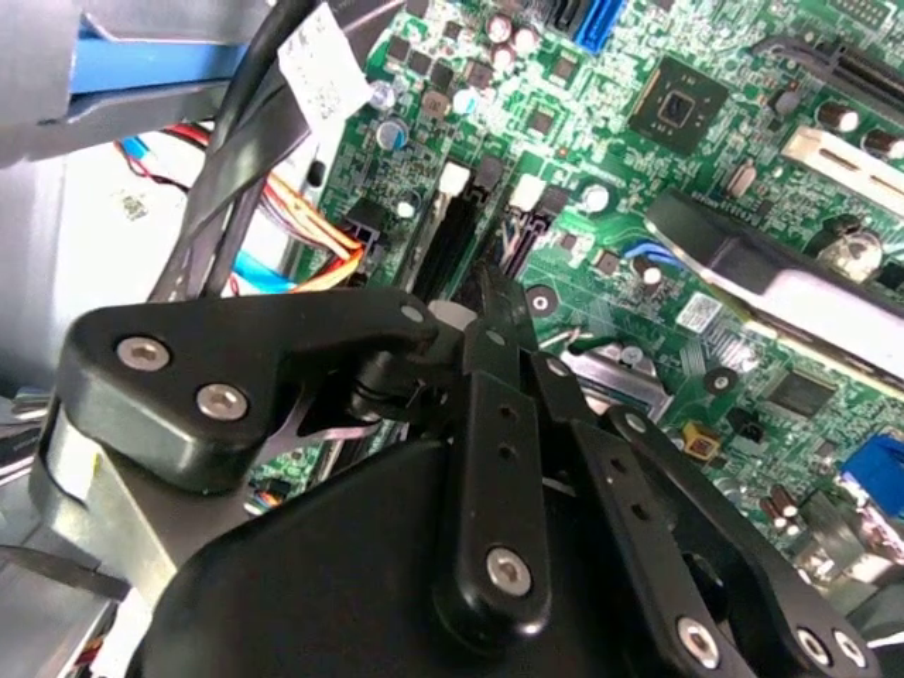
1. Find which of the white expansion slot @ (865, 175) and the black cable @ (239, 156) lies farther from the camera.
The white expansion slot
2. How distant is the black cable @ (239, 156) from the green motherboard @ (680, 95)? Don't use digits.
Twelve centimetres
